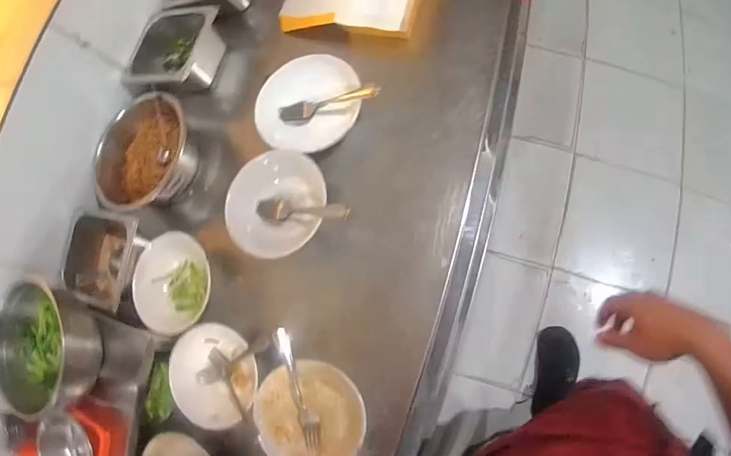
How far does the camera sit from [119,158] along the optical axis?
0.781 meters

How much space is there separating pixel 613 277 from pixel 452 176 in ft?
3.179

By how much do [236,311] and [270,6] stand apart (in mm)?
585

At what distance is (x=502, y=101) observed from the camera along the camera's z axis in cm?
95.1

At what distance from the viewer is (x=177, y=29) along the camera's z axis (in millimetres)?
809

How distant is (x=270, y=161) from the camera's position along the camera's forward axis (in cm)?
67.0

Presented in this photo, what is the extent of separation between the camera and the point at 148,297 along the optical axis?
707 mm

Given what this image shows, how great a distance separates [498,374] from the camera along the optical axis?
1.331 meters

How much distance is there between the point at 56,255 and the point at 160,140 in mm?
277

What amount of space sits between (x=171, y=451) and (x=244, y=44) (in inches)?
29.20

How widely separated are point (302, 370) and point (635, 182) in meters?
1.309

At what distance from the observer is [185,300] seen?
28.17 inches

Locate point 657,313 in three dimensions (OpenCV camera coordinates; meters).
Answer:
(0.285, 0.071, 0.386)

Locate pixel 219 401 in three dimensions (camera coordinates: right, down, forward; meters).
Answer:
(-0.216, 0.254, 0.639)

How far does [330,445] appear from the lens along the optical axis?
1.958ft

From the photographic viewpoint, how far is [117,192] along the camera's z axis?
30.34 inches

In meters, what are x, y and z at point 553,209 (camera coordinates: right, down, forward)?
(0.591, -0.074, 1.398)

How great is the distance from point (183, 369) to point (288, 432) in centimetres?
19.3
